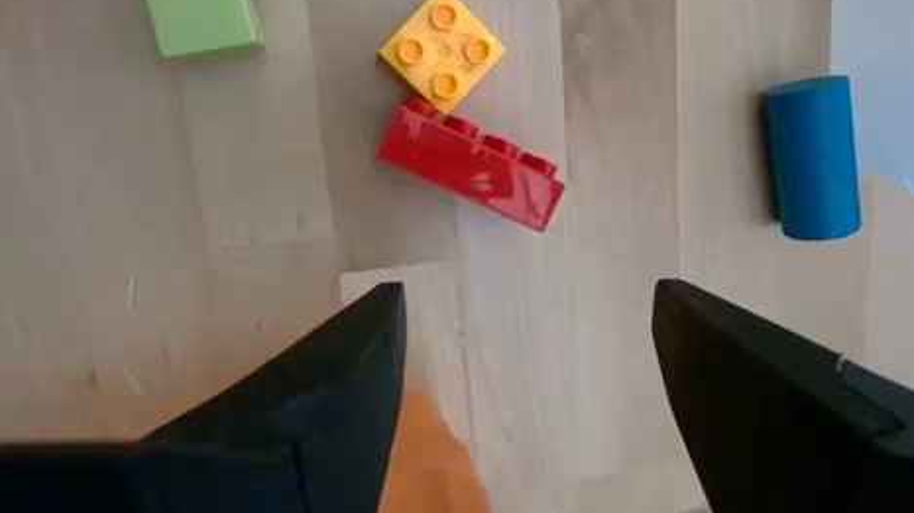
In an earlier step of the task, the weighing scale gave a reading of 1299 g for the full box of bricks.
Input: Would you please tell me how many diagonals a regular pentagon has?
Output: Five diagonals
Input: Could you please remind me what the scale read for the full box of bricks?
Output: 1299 g
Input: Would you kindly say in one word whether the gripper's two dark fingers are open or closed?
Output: Open
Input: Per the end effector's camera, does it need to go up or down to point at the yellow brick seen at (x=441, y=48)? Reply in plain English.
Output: Go up.
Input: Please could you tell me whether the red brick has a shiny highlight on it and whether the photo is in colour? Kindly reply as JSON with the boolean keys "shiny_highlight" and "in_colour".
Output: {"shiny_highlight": true, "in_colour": true}
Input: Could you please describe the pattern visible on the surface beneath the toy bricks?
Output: The surface has a pale wood-grain pattern with plank lines.
